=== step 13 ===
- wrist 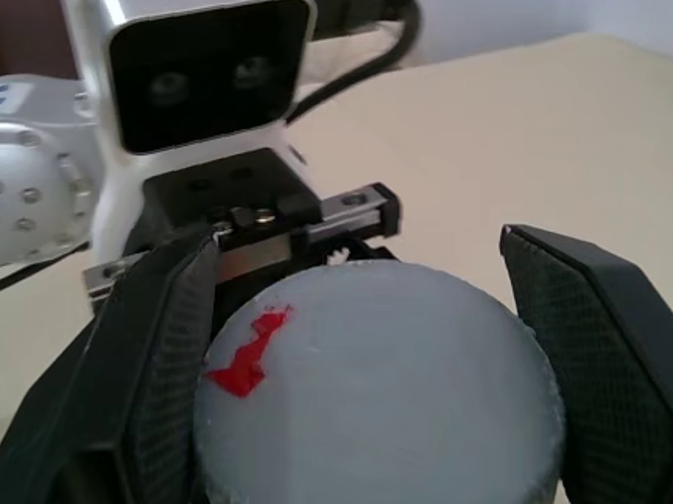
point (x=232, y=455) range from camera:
3.0 in.
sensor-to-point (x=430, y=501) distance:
2.8 in.
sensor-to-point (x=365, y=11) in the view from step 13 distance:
6.1 in.
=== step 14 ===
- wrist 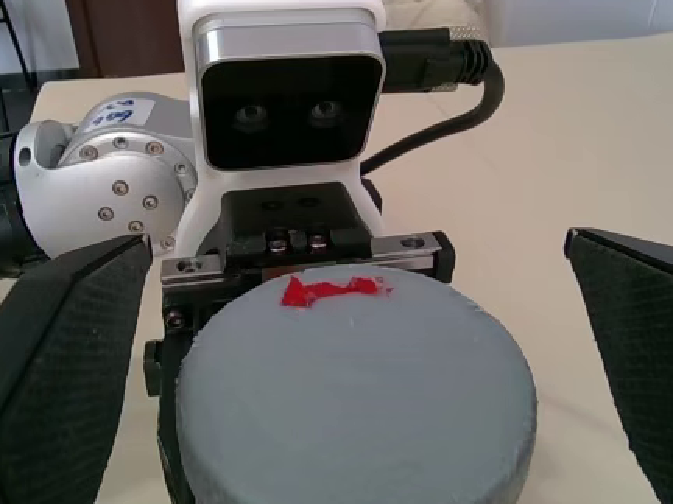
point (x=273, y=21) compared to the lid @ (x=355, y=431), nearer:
The lid @ (x=355, y=431).
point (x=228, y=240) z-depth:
6.3 in.
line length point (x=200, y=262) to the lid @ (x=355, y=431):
3.6 in.
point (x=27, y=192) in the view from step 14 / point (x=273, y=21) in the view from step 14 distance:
5.5 in.
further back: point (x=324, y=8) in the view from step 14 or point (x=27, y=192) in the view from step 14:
Point (x=27, y=192) in the view from step 14.
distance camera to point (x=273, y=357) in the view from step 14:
3.4 in.
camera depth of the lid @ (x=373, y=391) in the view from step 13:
3.2 in.
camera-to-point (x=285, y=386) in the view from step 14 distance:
3.2 in.
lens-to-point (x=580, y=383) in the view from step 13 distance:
3.1 in.
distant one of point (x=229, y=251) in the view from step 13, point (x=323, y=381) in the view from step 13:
Point (x=229, y=251) in the view from step 13.
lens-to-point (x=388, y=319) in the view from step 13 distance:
3.5 in.
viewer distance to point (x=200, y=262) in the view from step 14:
6.2 in.
